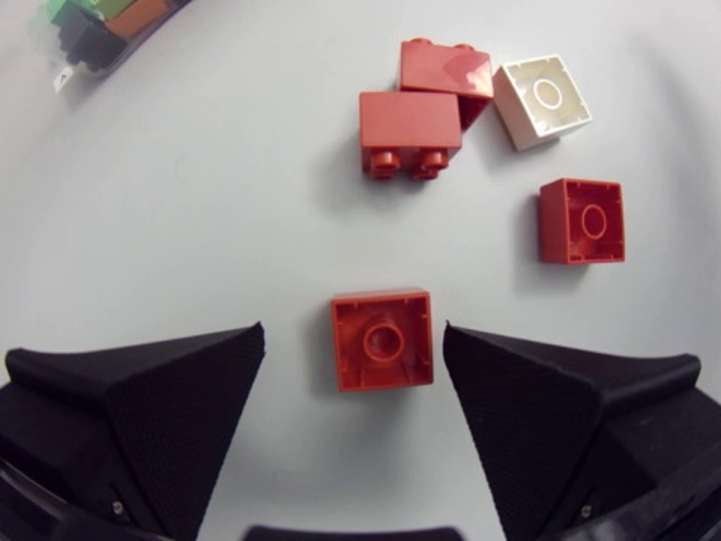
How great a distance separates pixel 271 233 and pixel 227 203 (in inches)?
0.89

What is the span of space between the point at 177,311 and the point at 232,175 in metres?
0.063

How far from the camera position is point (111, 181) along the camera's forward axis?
12.8 cm

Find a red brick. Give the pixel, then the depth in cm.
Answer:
(382, 341), 11.3 cm

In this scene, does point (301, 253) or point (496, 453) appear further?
point (301, 253)

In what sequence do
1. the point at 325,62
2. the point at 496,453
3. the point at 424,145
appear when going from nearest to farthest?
the point at 496,453, the point at 424,145, the point at 325,62

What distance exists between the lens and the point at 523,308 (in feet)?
0.422

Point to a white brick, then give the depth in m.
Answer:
[544, 99], 0.106 m

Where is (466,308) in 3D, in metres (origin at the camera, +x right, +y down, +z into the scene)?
(0.042, 0.015, 0.129)

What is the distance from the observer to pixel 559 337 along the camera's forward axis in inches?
5.08

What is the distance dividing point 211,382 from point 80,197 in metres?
0.138

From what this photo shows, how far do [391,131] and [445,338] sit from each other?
0.231 ft

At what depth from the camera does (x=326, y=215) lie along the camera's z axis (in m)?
0.128

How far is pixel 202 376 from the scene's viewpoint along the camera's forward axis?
2.70 inches

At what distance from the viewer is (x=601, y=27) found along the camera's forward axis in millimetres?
121

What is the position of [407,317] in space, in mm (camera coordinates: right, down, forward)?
(16, 16, 115)

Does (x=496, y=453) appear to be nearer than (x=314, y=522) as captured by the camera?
Yes

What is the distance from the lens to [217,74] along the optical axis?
12.6 cm

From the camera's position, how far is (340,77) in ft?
0.411
